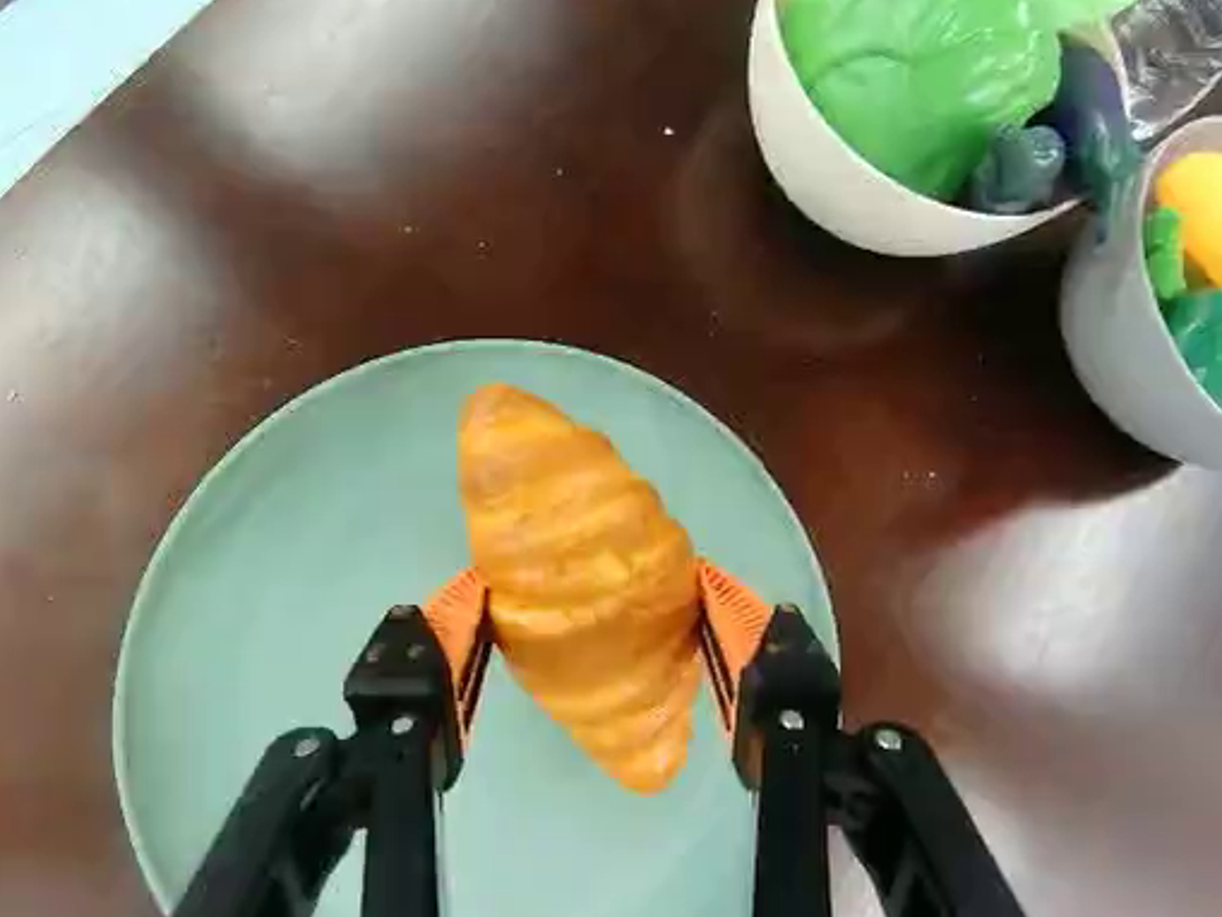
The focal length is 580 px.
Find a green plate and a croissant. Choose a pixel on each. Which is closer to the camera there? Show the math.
Green plate: at (260, 615), depth: about 20.7 cm
Croissant: at (584, 579), depth: about 15.7 cm
Comparison: 15.7 < 20.7
Closer to the camera: croissant
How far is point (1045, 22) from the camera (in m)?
0.204
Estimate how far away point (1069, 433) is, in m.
0.286
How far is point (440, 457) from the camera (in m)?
0.229
